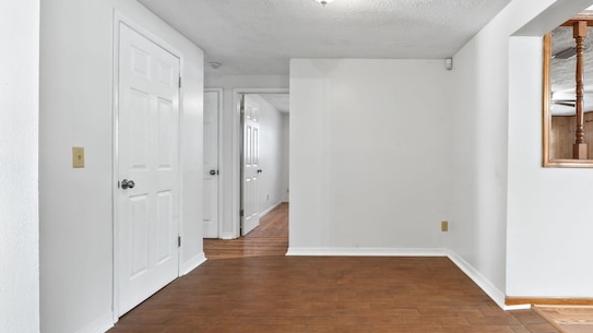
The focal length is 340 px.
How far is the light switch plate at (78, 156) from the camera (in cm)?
189.1
